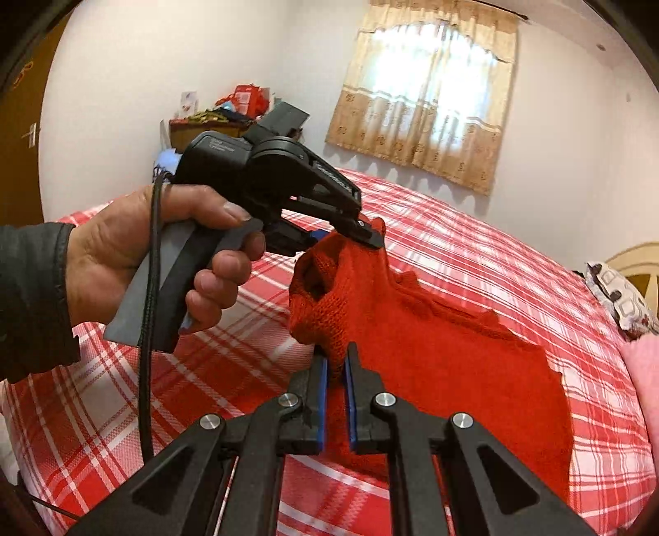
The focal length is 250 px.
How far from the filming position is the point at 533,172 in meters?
1.373

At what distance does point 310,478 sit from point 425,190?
2.158m

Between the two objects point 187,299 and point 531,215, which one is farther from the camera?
point 531,215

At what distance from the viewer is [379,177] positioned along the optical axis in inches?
81.12

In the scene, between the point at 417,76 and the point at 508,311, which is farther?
the point at 417,76

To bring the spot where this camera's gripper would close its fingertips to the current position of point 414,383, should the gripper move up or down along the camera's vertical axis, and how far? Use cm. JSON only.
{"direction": "down", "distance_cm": 5.0}

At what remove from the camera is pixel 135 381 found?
0.493 feet

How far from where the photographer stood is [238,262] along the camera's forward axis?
0.448 feet

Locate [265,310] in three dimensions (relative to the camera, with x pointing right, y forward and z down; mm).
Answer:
(-70, 258, 27)

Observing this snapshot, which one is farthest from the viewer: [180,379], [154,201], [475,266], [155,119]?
[155,119]

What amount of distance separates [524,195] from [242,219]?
7.187 ft

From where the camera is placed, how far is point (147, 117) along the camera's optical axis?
1236mm

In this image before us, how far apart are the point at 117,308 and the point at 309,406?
0.367 feet

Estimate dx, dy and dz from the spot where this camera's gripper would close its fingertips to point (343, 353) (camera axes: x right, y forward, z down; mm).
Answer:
(4, -19, -6)

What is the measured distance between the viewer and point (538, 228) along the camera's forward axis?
1.521 m

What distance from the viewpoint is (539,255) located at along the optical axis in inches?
35.65

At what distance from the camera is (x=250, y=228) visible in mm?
152

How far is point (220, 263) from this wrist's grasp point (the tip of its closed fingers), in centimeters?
7.9

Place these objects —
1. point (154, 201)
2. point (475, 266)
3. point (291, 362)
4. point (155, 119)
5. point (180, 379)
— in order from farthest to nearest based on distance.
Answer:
point (155, 119) → point (475, 266) → point (291, 362) → point (180, 379) → point (154, 201)

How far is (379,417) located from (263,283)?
9.95 inches

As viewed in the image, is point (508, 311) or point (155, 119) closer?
point (508, 311)

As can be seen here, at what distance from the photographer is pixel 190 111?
4.619 feet

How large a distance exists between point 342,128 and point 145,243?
2.317 meters

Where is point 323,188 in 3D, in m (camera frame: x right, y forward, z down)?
(-0.005, 0.150, -0.060)

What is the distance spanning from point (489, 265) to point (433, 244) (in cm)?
16.1

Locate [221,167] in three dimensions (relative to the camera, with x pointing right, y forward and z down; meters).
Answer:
(-0.061, 0.121, -0.065)

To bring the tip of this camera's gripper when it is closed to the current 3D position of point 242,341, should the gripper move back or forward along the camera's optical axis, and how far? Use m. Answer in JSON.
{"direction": "forward", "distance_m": 0.086}
